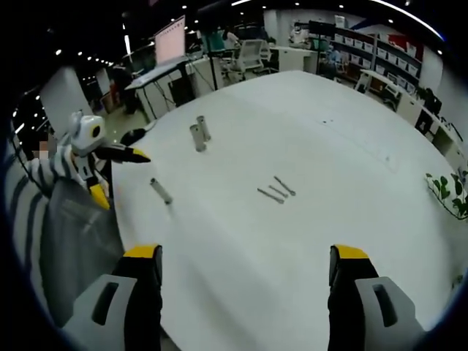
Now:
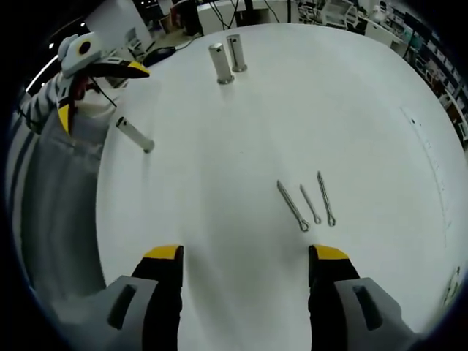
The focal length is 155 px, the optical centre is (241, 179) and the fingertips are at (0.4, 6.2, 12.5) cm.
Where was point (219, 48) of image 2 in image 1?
[197, 128]
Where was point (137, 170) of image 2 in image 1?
[165, 216]
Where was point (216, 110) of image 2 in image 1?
[205, 167]
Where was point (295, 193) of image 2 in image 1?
[268, 189]
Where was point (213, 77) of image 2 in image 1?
[192, 147]
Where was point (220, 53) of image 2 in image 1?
[198, 131]
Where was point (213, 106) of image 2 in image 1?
[202, 166]
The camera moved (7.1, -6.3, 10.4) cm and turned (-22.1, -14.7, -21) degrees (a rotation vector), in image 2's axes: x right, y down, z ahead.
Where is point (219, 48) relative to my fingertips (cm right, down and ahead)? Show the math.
In image 1: (197, 128)
Lens distortion: too large to triangulate
Depth by eye ≈ 14.4 cm
Right of the camera ≈ -2.7 cm
Down from the camera ≈ -16.6 cm
From the fingertips = (right, down, depth) − fingertips = (-2.7, -16.6, 14.4) − (0.4, 6.2, 12.5) = (-3.1, -22.8, 1.9) cm
Between the fingers? no
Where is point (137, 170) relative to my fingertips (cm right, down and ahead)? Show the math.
In image 1: (165, 216)
Lens distortion: too large to triangulate
Depth by eye ≈ 17.2 cm
Right of the camera ≈ -13.8 cm
Down from the camera ≈ -1.1 cm
From the fingertips = (right, down, depth) − fingertips = (-13.8, -1.1, 17.2) − (0.4, 6.2, 12.5) = (-14.2, -7.3, 4.7) cm
Between the fingers? no
